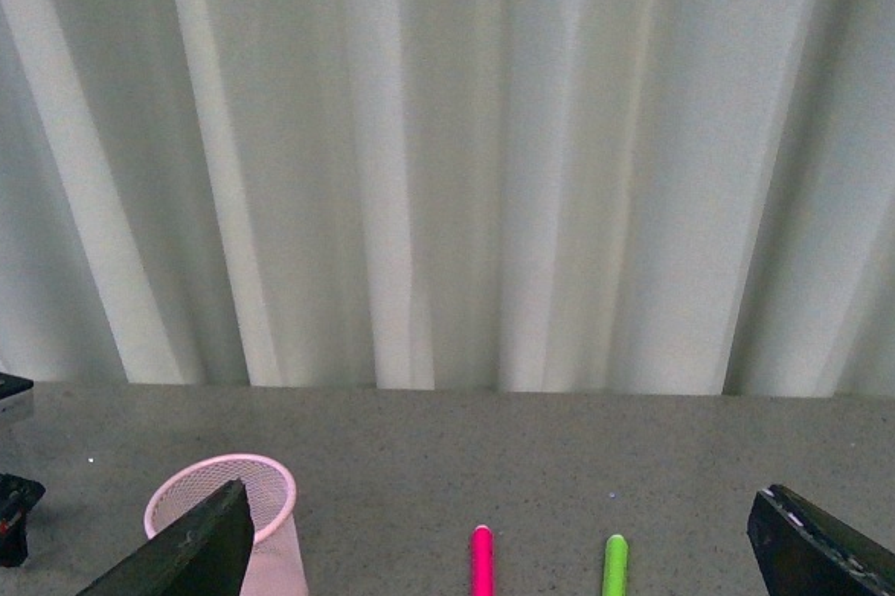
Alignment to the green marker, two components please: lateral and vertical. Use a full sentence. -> Getting the TCP in line with the green marker takes 116 millimeters right and 271 millimeters down.
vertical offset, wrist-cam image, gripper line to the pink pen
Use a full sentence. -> For the arm to point straight at the pink pen, its up/down shift in the gripper's own frame is 273 millimeters down.
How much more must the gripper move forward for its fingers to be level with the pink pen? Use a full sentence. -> The approach depth from the fingertips to the pink pen is about 252 millimeters.
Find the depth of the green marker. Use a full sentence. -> The estimated depth of the green marker from the camera is 433 millimeters.
